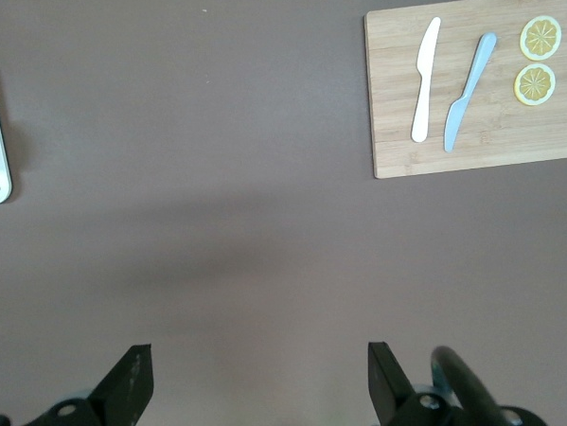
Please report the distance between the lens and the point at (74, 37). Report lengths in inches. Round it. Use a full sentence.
The depth at the point at (74, 37) is 21 inches.
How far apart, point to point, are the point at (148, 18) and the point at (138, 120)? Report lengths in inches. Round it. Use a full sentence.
Measured in 3D, the distance from the point at (148, 18) to the point at (138, 120) is 6 inches.
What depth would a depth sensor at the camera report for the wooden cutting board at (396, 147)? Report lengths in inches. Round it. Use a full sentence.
The depth at the wooden cutting board at (396, 147) is 22 inches.
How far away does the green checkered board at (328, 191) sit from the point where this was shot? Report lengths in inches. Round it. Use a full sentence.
This photo doesn't show any green checkered board.
